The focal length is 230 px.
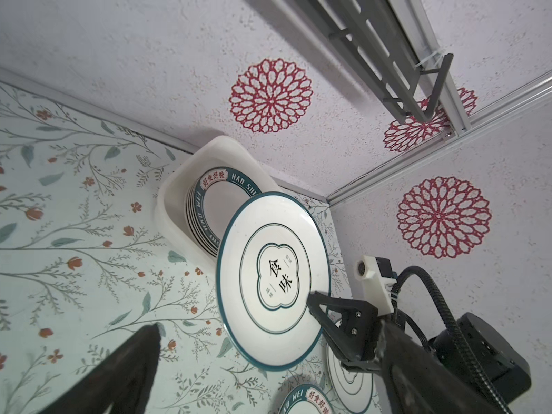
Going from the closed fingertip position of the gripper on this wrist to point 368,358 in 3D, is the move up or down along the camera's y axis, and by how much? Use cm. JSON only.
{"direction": "down", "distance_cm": 10.8}

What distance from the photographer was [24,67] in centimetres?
33.1

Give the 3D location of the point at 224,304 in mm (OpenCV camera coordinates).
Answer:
(-43, 75, 190)

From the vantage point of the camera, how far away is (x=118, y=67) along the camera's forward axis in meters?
0.358

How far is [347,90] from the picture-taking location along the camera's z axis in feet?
1.563

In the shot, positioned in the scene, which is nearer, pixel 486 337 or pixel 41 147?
pixel 486 337

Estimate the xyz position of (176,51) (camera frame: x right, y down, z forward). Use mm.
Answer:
(-154, -226, 354)

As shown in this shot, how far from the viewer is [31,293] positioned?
253mm

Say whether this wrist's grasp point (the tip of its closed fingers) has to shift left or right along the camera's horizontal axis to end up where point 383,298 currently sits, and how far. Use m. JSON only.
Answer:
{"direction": "right", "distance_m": 0.141}

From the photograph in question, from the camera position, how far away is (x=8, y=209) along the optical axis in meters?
0.266

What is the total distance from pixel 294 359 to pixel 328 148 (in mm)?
496

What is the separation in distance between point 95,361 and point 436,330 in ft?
2.361

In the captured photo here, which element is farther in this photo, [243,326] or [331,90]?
[331,90]

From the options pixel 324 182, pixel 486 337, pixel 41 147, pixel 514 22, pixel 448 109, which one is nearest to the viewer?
pixel 486 337

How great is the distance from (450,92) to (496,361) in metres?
0.455

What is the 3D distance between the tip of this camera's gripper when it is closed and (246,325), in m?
0.128

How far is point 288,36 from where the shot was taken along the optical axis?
0.362m

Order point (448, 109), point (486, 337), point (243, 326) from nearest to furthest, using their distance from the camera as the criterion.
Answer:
point (243, 326), point (486, 337), point (448, 109)

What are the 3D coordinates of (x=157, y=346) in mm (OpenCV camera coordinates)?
(-44, 49, 87)

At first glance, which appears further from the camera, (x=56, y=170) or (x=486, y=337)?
(x=56, y=170)

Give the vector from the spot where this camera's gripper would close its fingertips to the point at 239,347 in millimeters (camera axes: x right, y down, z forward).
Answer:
(-30, 64, 105)

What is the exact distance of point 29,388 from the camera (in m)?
0.228

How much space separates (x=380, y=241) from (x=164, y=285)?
0.641 m

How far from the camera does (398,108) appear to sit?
40.3cm

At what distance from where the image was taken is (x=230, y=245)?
205 millimetres

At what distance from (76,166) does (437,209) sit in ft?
2.650

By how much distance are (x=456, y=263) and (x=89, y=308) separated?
0.759 m
